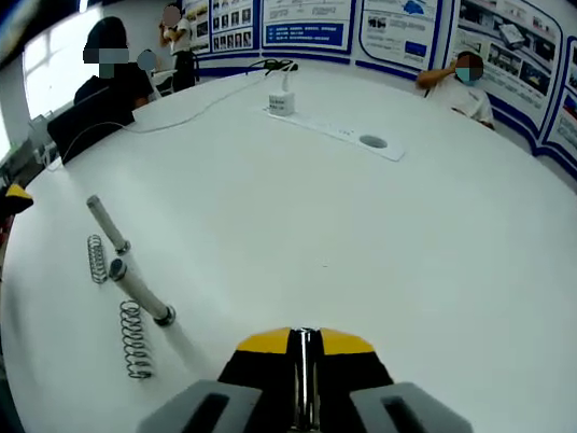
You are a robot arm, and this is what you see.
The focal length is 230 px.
lens-to-point x=476, y=298 distance (m): 0.122
closer: point x=305, y=254 or point x=466, y=207: point x=305, y=254
lens-to-point x=247, y=97 distance (m): 0.474
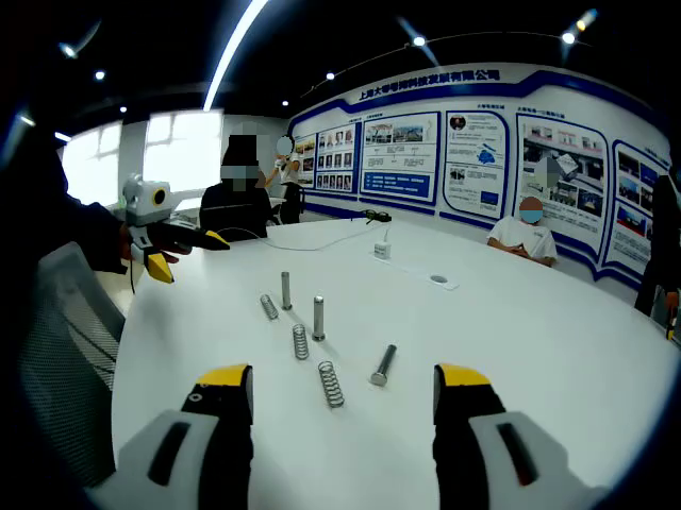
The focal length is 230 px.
lens-to-point x=188, y=113 distance (m): 2.921
closer: point x=404, y=96 or point x=227, y=140: point x=404, y=96
lens-to-point x=331, y=129 distance (m): 3.274
